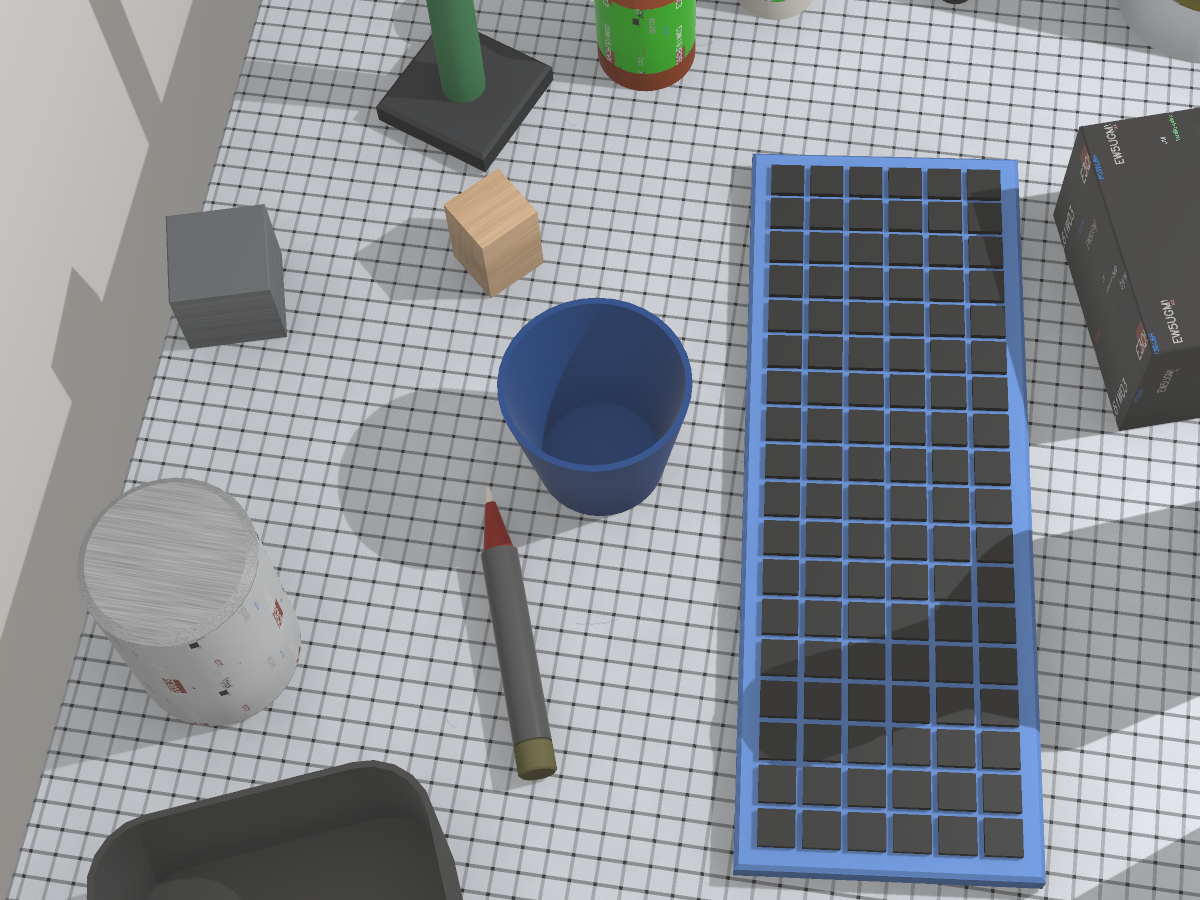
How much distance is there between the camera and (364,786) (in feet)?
2.782

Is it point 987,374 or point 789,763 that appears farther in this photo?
point 987,374

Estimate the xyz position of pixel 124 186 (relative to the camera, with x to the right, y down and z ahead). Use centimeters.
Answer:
(-24.9, -13.8, 108.2)

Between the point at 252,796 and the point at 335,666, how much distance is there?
0.111m

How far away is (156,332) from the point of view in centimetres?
116.3

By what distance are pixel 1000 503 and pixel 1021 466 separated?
2.3 cm

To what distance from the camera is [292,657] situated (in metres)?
0.912

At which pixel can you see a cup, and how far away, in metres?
(596, 401), 0.972 metres

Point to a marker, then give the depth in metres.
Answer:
[516, 649], 0.908 metres

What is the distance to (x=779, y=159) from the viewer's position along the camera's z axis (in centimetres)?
101.6

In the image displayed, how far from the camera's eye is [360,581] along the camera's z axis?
3.095ft

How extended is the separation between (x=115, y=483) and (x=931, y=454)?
0.455 metres

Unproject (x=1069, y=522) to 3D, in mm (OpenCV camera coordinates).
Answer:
(214, 33, 942)

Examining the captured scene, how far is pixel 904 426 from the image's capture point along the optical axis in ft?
3.109

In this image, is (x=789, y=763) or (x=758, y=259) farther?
(x=758, y=259)

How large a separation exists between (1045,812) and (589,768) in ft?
0.646

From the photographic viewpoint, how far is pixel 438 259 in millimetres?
1015

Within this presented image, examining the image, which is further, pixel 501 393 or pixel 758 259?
pixel 758 259

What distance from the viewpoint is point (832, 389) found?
0.957 m
